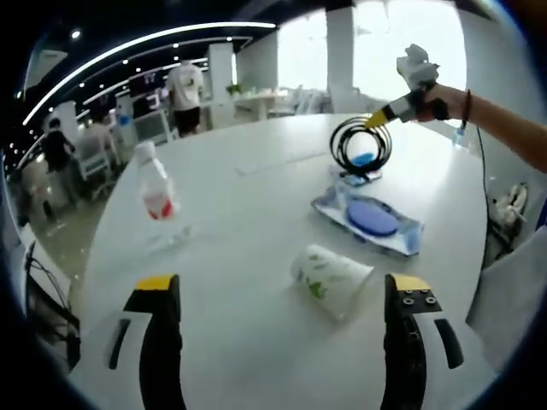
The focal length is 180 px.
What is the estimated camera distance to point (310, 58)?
2724 millimetres

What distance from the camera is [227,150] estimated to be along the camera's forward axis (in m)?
0.607

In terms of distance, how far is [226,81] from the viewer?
14.742 feet

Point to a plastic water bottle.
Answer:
(157, 189)

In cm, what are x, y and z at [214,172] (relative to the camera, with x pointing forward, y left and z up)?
(47.4, 18.1, 7.7)

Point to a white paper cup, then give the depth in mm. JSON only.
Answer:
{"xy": [332, 278], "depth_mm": 164}

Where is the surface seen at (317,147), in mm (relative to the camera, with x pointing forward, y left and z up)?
(614, -130, 189)

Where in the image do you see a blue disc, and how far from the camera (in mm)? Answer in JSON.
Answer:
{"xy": [371, 219], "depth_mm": 293}

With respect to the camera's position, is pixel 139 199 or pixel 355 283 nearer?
pixel 355 283

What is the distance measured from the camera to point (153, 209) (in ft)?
0.709

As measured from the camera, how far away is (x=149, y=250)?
0.251 metres

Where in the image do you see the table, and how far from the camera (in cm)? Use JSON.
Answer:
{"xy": [256, 213], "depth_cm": 33.3}

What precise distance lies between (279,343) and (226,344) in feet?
0.196

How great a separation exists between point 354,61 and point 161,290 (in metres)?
3.142

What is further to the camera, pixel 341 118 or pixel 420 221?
pixel 341 118

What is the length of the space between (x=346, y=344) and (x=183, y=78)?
2779 mm

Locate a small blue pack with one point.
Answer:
(364,161)

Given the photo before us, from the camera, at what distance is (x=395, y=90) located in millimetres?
1710

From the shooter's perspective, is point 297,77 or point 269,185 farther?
point 297,77

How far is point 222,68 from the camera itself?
13.872 feet

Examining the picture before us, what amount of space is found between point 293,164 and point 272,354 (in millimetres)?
447

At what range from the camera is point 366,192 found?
0.384m
